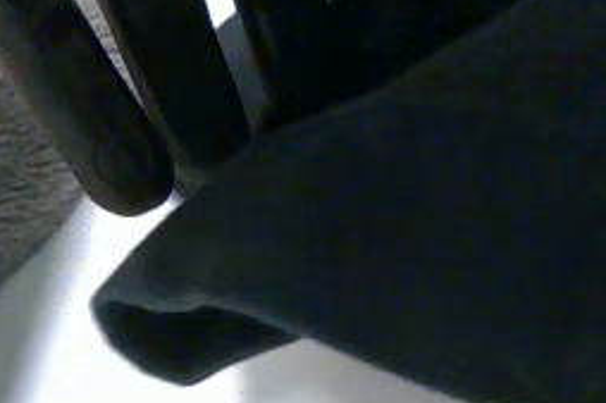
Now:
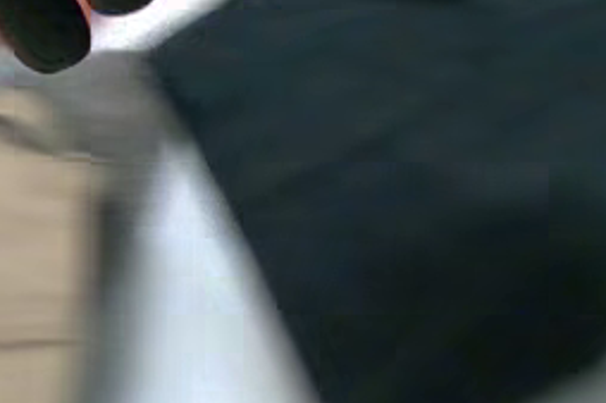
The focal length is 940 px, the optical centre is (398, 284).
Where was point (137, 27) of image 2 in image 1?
out of view
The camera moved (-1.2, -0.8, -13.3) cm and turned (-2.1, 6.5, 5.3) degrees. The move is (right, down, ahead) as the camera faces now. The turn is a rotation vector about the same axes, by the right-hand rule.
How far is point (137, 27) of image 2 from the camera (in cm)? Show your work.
In image 1: out of view, so can't triangulate
Estimated depth: about 43.8 cm
